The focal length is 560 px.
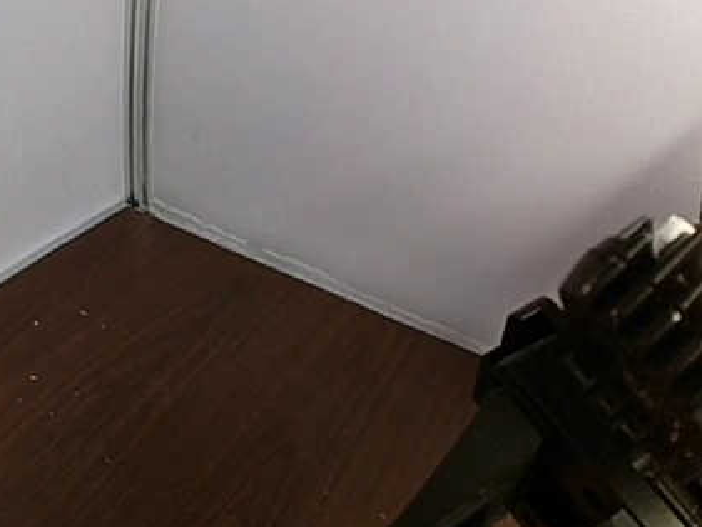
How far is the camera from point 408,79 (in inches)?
23.98

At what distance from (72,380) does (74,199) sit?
32.8cm

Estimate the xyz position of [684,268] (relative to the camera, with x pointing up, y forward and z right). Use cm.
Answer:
(-0.1, 6.8, 4.6)

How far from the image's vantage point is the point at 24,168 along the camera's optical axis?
2.089 feet

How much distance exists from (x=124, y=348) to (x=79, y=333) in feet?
0.196

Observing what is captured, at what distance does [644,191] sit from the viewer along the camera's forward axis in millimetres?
544

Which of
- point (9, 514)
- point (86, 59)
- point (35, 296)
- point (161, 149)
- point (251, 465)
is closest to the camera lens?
point (9, 514)

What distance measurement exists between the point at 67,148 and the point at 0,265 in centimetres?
18.4

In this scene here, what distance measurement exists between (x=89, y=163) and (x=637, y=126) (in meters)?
0.713

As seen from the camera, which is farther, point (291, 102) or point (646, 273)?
point (291, 102)

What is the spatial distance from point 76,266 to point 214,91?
0.299m

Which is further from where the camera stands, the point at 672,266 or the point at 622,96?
the point at 622,96

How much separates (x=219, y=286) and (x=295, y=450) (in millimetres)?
261

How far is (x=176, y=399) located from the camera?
0.534 m

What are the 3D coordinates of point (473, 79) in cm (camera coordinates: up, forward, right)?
(19.8, 57.8, 13.3)

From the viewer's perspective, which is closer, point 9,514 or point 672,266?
point 672,266

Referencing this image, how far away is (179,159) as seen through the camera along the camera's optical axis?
31.67 inches

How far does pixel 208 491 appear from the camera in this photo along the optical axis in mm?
454

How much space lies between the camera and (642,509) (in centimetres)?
11.4

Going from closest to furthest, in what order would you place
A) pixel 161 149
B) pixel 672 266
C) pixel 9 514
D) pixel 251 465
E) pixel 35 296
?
pixel 672 266 → pixel 9 514 → pixel 251 465 → pixel 35 296 → pixel 161 149

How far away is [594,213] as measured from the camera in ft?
1.903

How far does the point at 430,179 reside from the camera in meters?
0.649

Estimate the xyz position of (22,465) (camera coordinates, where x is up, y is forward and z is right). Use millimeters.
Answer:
(-182, 427, -296)
